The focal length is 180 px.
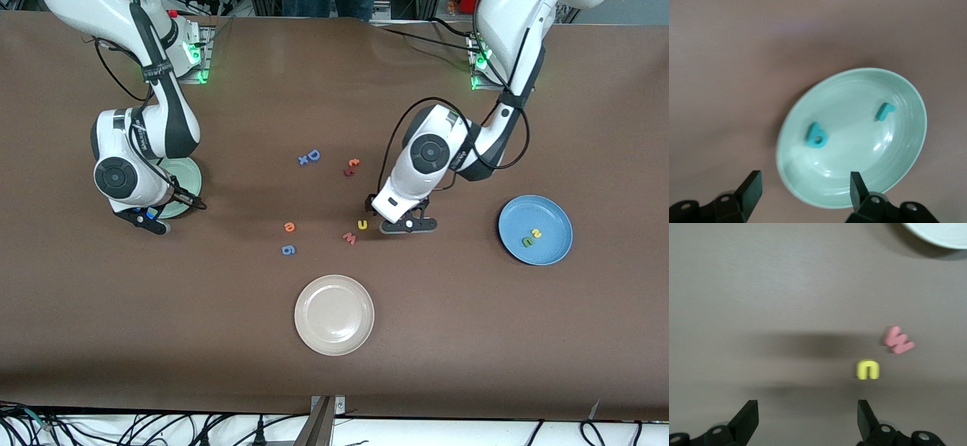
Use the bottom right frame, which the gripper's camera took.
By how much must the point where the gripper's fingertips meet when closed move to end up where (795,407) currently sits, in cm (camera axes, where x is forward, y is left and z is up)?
(6.6, 2.0, -2.9)

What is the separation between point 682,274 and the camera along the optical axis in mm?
194

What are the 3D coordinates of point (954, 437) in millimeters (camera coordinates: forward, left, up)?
(256, -192, -144)

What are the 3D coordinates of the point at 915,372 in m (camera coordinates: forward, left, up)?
(0.234, -0.126, -0.047)

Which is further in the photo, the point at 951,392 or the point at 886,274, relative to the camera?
the point at 951,392

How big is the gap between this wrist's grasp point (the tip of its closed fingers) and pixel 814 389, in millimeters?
64

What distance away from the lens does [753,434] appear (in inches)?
9.13

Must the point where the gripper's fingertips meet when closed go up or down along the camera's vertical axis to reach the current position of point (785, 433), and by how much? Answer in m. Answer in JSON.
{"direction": "down", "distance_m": 0.065}

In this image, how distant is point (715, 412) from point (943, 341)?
0.302m

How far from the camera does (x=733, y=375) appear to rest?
0.712 feet

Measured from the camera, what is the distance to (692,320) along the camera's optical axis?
20.3cm

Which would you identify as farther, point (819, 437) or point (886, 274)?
point (819, 437)

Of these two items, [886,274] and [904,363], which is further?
[904,363]

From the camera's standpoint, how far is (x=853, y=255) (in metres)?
0.204

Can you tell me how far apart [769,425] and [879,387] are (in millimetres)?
151

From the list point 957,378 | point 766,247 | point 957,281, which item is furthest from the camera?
point 957,378

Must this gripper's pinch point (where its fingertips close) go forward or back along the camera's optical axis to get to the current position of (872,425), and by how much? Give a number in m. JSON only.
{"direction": "back", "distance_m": 0.050}

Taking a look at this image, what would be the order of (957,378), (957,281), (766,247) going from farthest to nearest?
(957,378), (957,281), (766,247)

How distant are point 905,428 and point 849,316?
0.577ft

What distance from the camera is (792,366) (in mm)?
221

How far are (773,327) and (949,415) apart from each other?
0.875 ft

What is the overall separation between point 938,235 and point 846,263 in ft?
0.319

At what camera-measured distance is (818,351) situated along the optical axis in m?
0.220

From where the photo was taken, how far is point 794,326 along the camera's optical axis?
0.213 meters

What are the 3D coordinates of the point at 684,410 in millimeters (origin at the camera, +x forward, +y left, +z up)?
(220, 166, -90)

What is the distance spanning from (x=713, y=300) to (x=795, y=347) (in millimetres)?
107

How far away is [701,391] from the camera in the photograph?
0.217 meters
